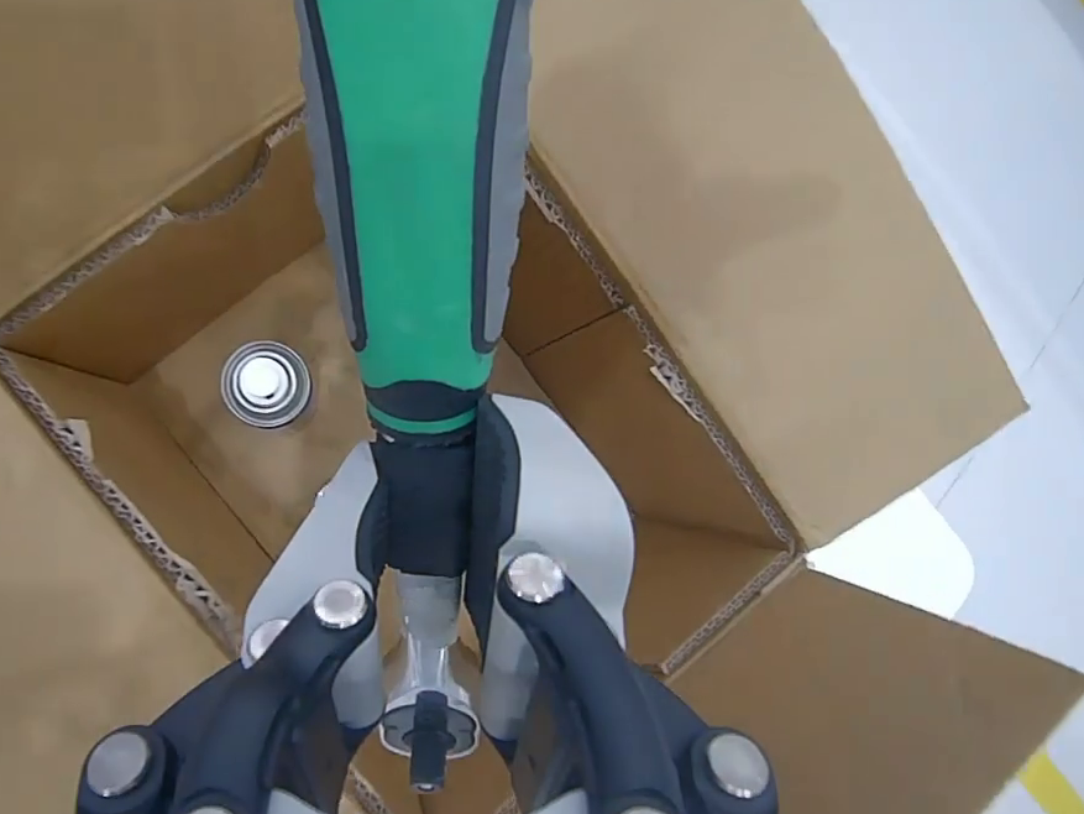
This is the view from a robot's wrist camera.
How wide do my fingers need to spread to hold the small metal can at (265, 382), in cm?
4.4 centimetres
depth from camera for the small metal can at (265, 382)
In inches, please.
About 11.5 inches from the camera.
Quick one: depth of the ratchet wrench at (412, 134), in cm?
The depth is 7.2 centimetres.
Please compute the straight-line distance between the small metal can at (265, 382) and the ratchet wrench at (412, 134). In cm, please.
Looks like 23.8 centimetres.
